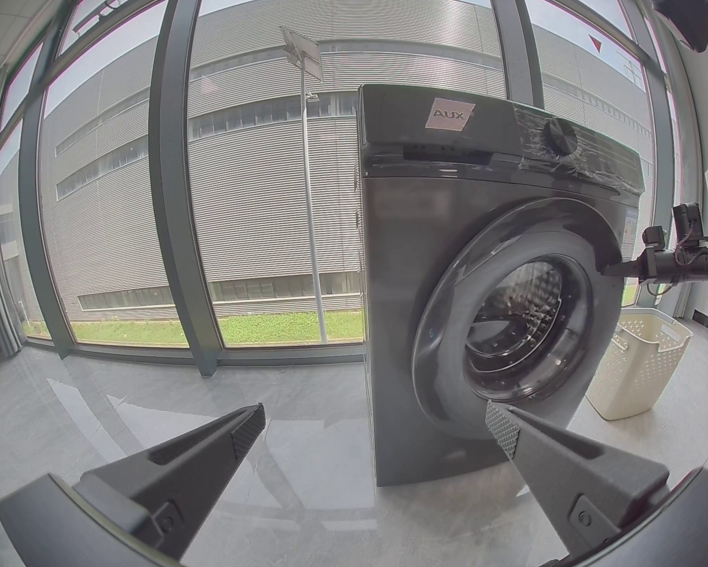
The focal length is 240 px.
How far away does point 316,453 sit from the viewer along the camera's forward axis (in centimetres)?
61.9

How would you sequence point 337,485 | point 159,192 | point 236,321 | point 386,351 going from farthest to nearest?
point 236,321
point 159,192
point 337,485
point 386,351

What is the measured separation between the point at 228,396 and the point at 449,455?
2.765 ft

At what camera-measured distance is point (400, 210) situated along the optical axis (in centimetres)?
28.0

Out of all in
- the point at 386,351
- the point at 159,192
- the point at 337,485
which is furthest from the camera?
the point at 159,192

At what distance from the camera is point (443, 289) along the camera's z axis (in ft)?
0.952

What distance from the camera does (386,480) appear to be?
47.8 cm

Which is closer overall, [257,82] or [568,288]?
[568,288]

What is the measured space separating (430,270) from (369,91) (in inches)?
9.47

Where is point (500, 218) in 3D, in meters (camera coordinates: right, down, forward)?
(0.199, -0.090, 0.284)

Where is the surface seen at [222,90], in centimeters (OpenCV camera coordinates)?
(-55.6, -79.6, 74.2)

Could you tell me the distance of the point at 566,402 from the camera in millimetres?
424

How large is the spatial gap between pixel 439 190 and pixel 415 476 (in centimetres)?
63.7

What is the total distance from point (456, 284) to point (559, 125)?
0.293 meters

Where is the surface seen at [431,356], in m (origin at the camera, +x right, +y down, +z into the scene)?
(0.106, 0.101, 0.307)

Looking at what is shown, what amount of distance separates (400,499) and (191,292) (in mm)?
1043

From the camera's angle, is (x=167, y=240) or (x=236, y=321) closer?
(x=167, y=240)

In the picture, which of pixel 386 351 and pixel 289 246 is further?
pixel 289 246

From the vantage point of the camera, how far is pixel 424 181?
267mm

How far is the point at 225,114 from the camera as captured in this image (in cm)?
78.0

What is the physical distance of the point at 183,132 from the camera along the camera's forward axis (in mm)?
767

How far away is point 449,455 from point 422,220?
531mm

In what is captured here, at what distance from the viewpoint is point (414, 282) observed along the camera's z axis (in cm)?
31.2
